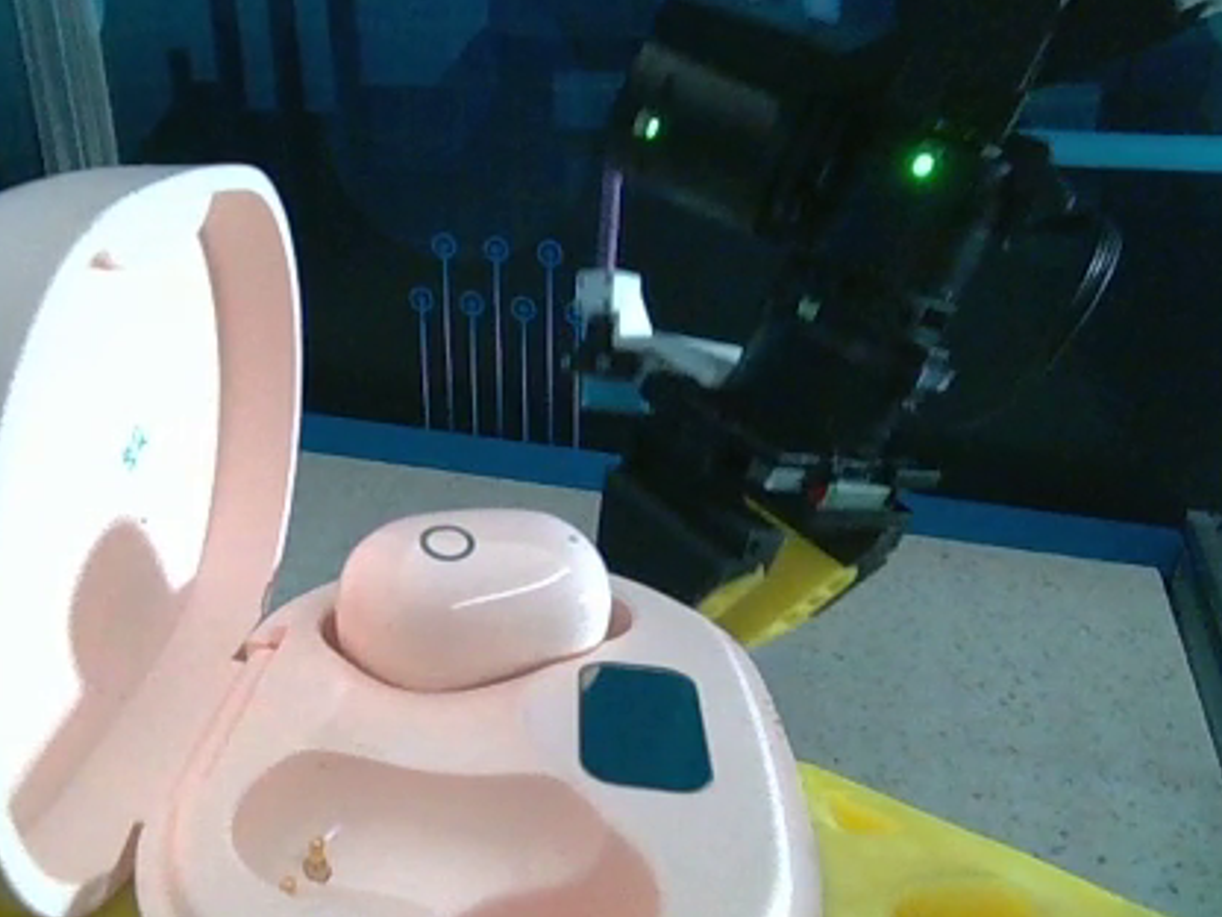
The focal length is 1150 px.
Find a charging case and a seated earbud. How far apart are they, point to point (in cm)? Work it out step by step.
Charging case: at (521, 894), depth ~ 6.6 cm
Seated earbud: at (456, 601), depth ~ 8.2 cm
Gap across the image ~ 1.5 cm
Depth gap = 8.2 - 6.6 = 1.6 cm
Distance = sqrt(gap across the image**2 + depth gap**2) = sqrt(1.5**2 + 1.6**2) = 2.2 cm
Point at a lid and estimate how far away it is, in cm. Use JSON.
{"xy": [66, 445], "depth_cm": 7.4}
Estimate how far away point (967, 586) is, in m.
0.60
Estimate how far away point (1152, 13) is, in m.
0.29
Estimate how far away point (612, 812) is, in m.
0.07
